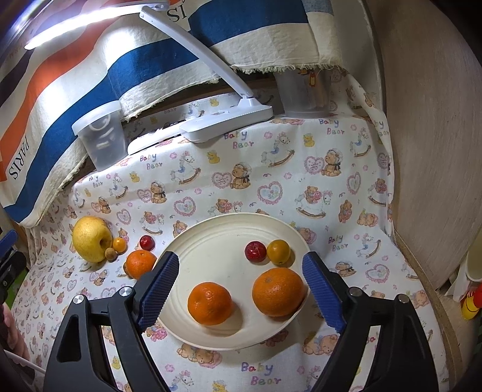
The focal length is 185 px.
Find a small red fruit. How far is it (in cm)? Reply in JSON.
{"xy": [255, 251], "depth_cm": 21.9}
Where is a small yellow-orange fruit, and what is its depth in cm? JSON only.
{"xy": [278, 251], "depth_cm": 20.7}
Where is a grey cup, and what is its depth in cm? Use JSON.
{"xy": [304, 91], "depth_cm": 20.9}
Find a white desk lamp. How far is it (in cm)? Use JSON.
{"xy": [229, 121], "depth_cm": 22.1}
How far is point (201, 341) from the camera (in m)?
0.136
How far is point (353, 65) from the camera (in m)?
0.193
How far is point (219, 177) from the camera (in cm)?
25.8
